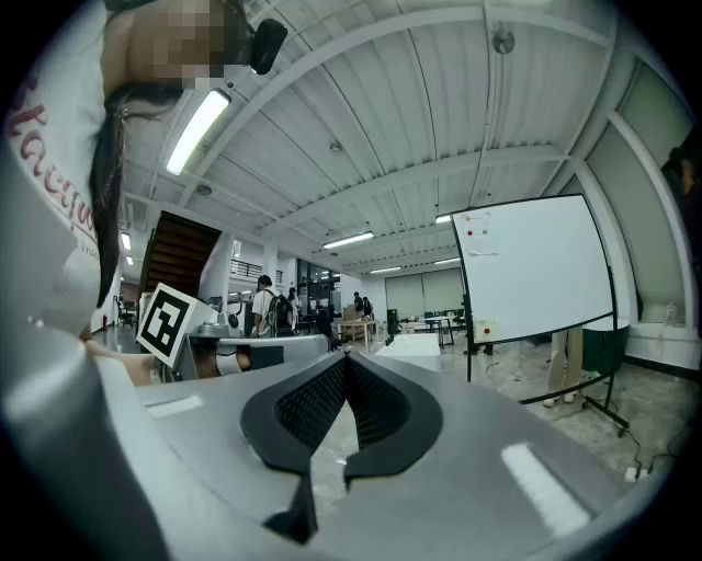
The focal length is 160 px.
Note to self: check how much farther the spot at pixel 333,308 is from the camera than the spot at pixel 475,253. -> Approximately 3.75 meters.
Note to self: check how much farther the spot at pixel 449,283 is from the camera than the spot at pixel 463,189. -> Approximately 2.28 meters.
What is the distance between the camera and the spot at pixel 427,292? -> Approximately 4.63 meters.
The spot at pixel 342,217 vs the spot at pixel 391,243: is the first one farther from the camera? -> No.
